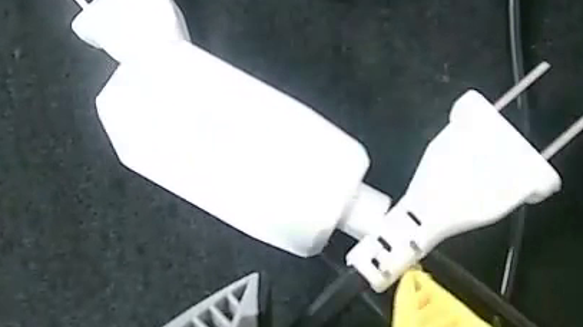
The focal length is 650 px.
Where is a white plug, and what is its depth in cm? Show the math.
Position in the image: (195, 125)
Edge pixels: (146, 176), (238, 69)
Apparent size = sqrt((238 - 146)**2 + (176 - 69)**2) = 141 px
Physical size ~ 3.0 cm
Depth = focal length * physical size / apparent size = 650 * 3.0 / 141 = 13.8 cm
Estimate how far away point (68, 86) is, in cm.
16.7
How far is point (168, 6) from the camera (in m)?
0.154
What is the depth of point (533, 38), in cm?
14.1
